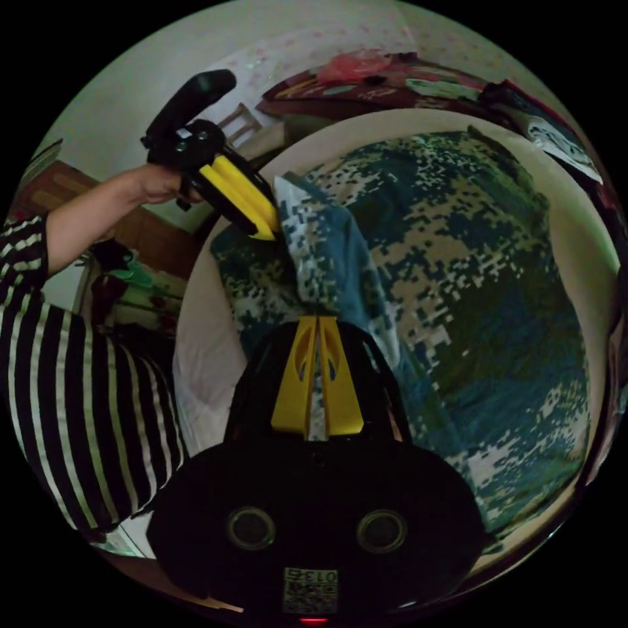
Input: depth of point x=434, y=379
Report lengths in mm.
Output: 135 mm.
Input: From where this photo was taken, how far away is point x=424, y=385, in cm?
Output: 13.6 cm.
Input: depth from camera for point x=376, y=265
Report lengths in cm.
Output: 16.9 cm.
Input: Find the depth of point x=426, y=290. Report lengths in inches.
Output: 6.0 in.
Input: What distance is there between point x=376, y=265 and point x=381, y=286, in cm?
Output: 2.3 cm.
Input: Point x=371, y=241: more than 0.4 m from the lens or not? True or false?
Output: False.
